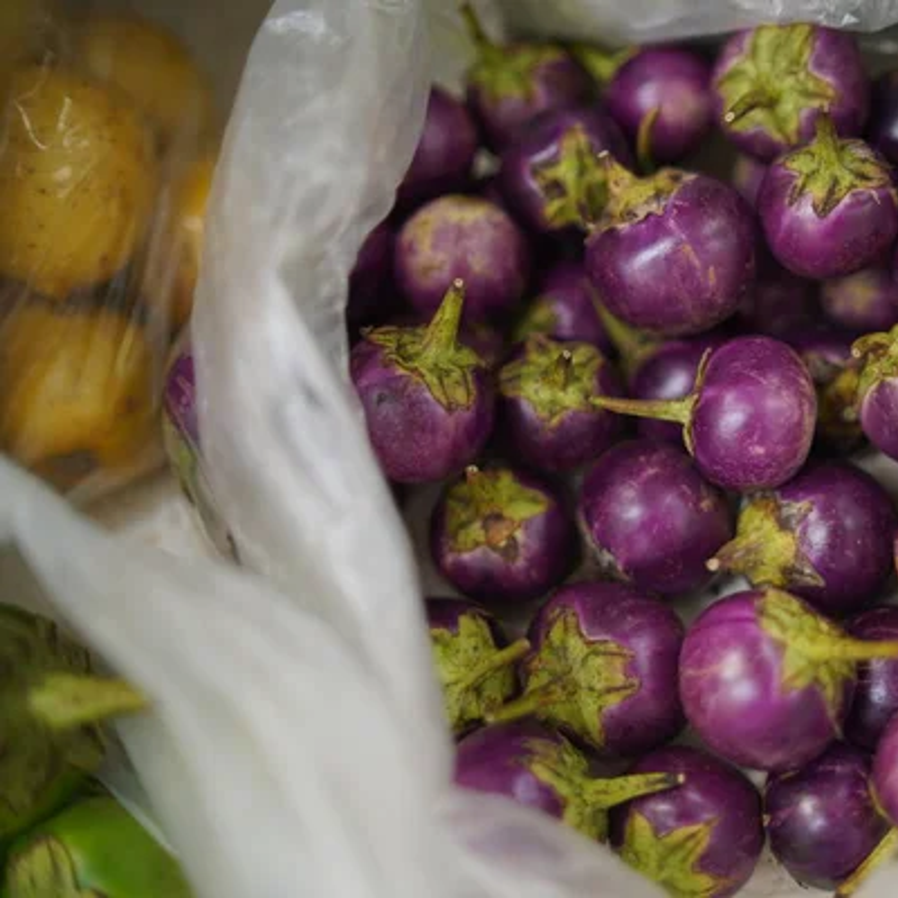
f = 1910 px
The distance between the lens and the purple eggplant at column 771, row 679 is 18.8 in.
